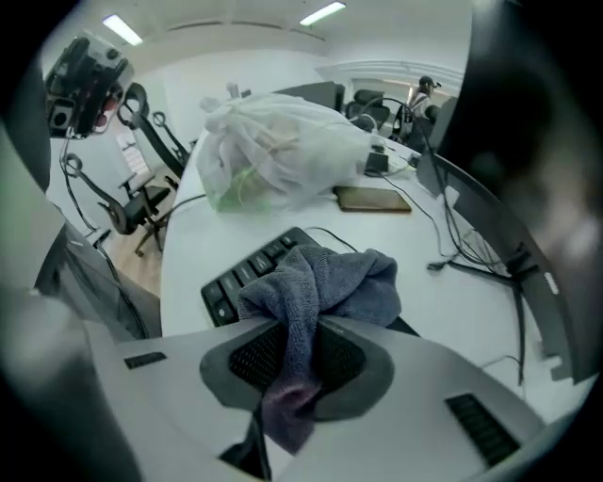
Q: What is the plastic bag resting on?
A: a white desk
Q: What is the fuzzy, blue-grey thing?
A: a cloth
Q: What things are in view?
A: cloth, keyboard, plastic bag, brown flat object, desk, chairs, cables, monitors, ceiling lights
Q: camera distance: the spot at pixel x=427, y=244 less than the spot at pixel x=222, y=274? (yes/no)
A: no
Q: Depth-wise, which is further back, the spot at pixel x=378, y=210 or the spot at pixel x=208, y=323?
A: Probably the spot at pixel x=378, y=210.
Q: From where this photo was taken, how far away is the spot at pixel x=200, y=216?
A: 22.4 centimeters, roughly.
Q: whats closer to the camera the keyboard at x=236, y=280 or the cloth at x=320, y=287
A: The cloth is closer to the camera.
